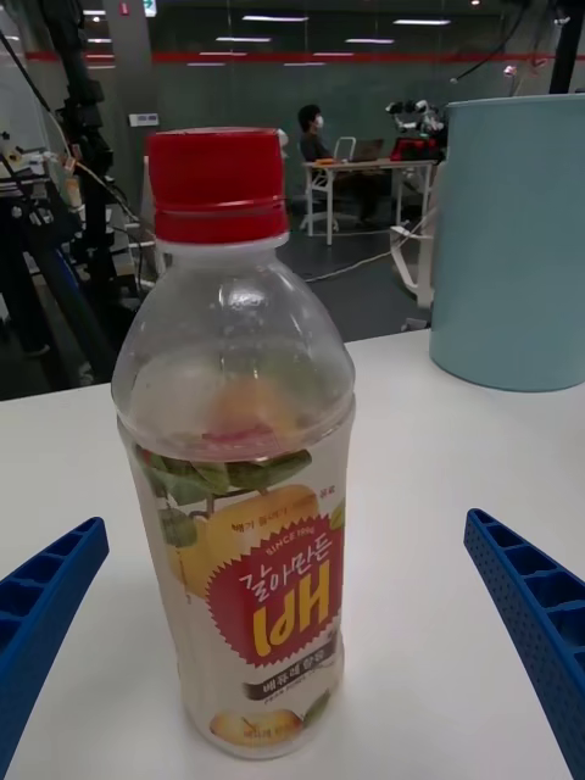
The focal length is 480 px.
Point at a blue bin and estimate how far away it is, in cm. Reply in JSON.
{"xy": [511, 256], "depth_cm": 36.7}
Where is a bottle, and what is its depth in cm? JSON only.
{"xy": [234, 407], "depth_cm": 10.8}
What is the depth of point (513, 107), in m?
0.322
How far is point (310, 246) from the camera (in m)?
5.047
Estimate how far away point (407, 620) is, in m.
0.225
